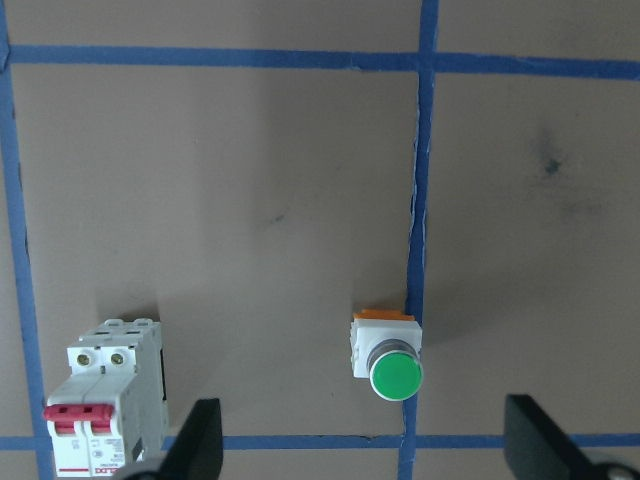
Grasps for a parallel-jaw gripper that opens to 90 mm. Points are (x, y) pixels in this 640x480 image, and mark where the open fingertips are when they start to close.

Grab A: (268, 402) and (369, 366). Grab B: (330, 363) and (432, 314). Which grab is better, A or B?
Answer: B

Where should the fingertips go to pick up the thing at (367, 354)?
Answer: [[334, 344], [432, 347]]

